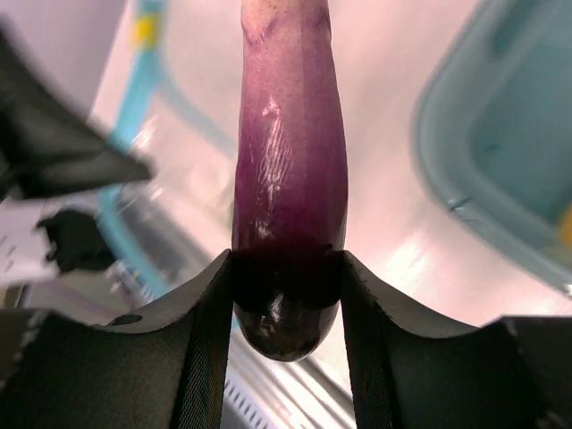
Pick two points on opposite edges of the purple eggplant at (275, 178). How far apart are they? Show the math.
Physical span: about 4.2 cm
Opposite edges: (236, 177), (347, 182)
Span in pixels = sqrt((347 - 236)^2 + (182 - 177)^2) = 111 px
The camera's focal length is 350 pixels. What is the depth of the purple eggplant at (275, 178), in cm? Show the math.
Depth = focal length * physical span / span in pixels = 350 * 4.2 / 111 = 13.2 cm
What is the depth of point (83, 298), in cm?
68.8
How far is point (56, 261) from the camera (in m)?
0.463
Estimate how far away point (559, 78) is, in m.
0.296
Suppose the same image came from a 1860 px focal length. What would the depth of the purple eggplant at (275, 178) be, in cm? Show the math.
Depth = focal length * physical span / span in pixels = 1860 * 4.2 / 111 = 70.4 cm
